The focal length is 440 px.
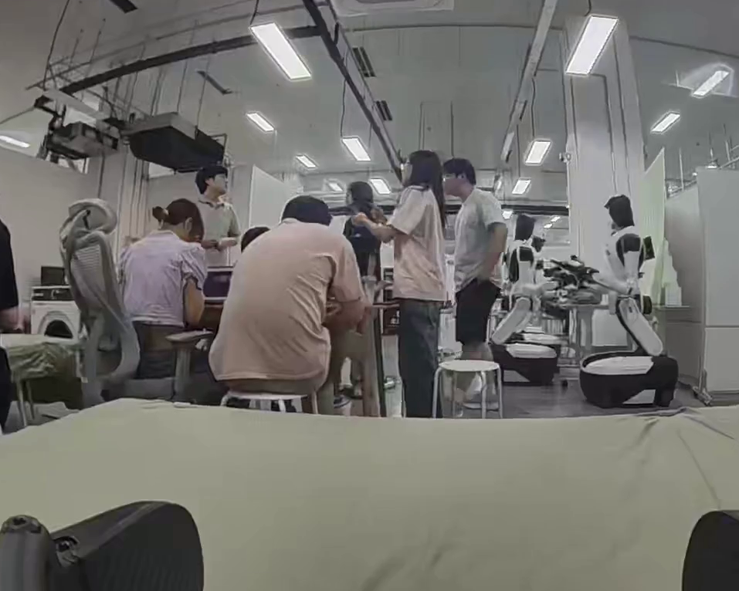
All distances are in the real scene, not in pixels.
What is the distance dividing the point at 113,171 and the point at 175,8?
9.410 ft

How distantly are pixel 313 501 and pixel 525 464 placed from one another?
37.1cm

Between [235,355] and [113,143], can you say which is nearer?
[235,355]

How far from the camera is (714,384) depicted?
247.4 cm

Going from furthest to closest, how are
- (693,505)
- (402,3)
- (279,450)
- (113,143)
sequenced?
(113,143) > (402,3) > (279,450) > (693,505)

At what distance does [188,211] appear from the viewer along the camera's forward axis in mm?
1905

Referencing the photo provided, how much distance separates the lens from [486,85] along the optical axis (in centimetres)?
667.3

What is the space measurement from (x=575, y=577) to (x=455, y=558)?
0.135 metres

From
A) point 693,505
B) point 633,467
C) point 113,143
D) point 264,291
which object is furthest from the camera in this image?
point 113,143

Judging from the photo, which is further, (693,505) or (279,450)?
(279,450)

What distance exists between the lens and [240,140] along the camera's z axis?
739.4 centimetres

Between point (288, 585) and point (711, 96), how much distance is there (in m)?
8.225

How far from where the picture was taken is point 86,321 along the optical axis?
1.596 metres

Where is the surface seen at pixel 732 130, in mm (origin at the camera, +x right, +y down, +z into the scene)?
(6185, -3013, 5508)

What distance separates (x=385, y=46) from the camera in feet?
20.634

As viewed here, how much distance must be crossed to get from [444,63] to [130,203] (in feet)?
18.437

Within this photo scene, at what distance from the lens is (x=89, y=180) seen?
6554 millimetres

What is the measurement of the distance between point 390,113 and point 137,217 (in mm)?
4846

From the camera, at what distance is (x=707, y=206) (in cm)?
250.2

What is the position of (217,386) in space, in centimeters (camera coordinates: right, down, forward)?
(-66.4, 38.3, 182.0)

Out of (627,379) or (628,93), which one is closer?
(627,379)

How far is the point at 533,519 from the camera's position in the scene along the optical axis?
50.2 centimetres

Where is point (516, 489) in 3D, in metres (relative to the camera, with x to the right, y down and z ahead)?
(0.217, 0.300, 0.605)
